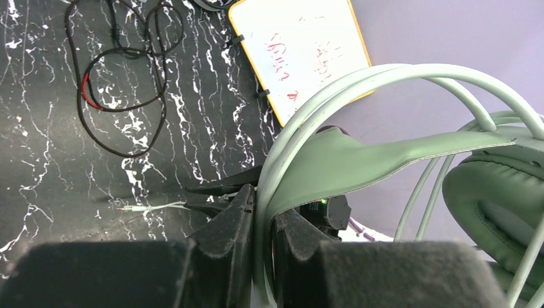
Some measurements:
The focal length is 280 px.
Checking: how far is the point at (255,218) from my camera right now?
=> Around 11.6 cm.
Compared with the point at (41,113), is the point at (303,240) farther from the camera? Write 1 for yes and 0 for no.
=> 0
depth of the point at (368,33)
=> Depth: 72.5 cm.
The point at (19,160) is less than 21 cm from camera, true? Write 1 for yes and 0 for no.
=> 0
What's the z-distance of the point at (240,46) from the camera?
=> It's roughly 73.1 cm from the lens.
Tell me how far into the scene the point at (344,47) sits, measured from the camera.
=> It's roughly 70.4 cm from the lens.
